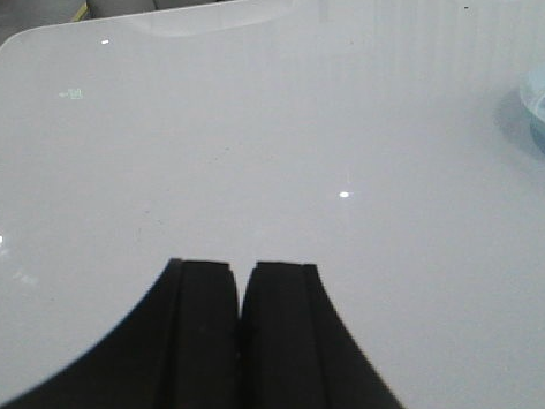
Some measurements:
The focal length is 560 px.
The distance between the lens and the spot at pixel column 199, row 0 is 106.9 centimetres.
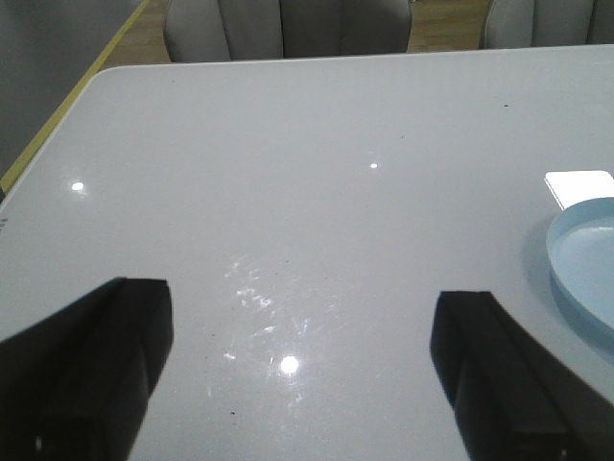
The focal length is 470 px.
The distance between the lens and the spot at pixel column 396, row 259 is 45.2 centimetres.
